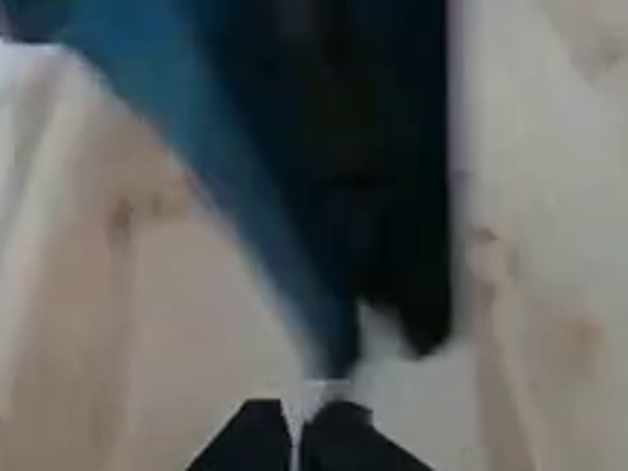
depth of point 27,426 (cm): 22.1
point 539,56 vs point 273,186 farther: point 539,56
camera-to-point 238,325 distance (cm): 24.1
point 406,44 depth value (cm): 11.3
point 215,79 depth from viewpoint (cm): 10.8
depth at point 204,93 (cm): 11.1
